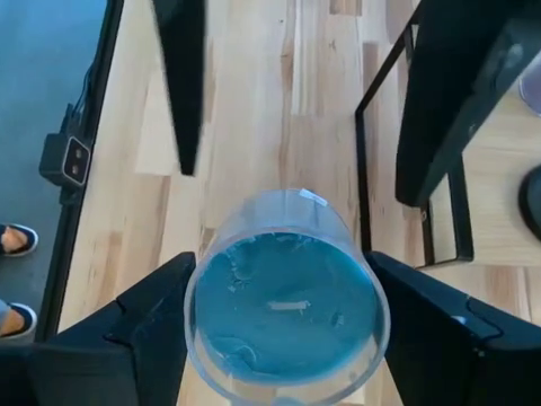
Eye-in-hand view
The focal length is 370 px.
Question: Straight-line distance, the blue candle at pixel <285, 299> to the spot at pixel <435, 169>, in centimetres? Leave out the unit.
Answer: 6.2

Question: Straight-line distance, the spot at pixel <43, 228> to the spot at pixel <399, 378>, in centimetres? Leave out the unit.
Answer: 134.1

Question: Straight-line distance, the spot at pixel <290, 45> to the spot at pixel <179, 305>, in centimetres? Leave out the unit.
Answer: 44.9

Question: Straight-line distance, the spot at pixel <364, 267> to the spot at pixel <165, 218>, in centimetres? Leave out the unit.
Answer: 34.0

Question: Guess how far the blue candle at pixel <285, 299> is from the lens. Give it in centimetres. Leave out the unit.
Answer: 9.2

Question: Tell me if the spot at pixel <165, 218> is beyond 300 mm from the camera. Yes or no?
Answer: Yes

